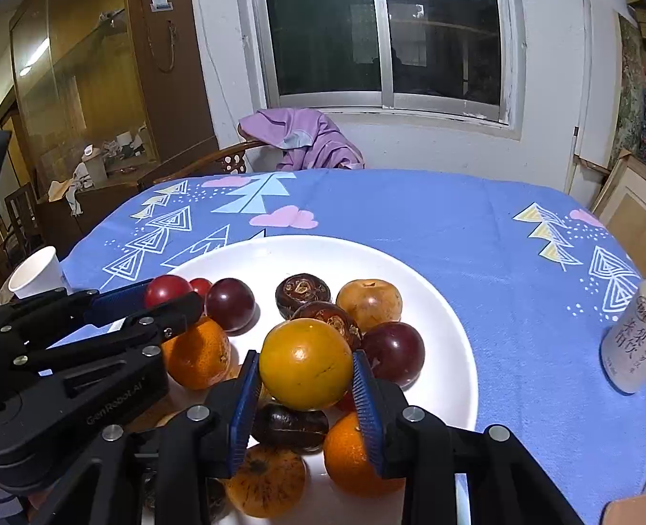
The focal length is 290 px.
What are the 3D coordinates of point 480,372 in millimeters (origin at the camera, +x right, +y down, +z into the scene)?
(112, 75, 176)

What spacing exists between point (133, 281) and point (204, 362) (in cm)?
20.6

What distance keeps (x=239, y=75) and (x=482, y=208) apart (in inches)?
47.44

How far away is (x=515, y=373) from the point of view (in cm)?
17.0

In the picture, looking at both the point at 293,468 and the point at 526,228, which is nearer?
the point at 293,468

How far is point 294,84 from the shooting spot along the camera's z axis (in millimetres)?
1215

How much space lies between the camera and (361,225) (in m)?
0.332

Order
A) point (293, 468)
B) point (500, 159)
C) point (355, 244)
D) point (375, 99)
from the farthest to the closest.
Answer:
point (375, 99) > point (500, 159) > point (355, 244) > point (293, 468)

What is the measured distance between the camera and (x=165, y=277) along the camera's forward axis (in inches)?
6.56

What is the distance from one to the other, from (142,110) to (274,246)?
1.007m

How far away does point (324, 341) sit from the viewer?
103 millimetres

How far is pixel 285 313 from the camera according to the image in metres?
0.213

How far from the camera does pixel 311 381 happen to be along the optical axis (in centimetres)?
9.6

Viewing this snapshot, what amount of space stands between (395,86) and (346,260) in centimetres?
118.3

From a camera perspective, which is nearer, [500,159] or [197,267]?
[197,267]

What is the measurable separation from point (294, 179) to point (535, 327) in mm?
377

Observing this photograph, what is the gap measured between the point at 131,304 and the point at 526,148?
138.6 centimetres

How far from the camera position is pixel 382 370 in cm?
15.0

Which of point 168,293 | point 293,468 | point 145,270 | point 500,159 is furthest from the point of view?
point 500,159

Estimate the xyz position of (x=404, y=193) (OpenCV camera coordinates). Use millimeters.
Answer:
(112, -95, 383)

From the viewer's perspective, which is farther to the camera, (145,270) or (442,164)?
(442,164)

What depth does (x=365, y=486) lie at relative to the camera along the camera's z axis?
102 mm

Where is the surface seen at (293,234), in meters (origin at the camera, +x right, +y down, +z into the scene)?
(-0.034, -0.032, 0.332)
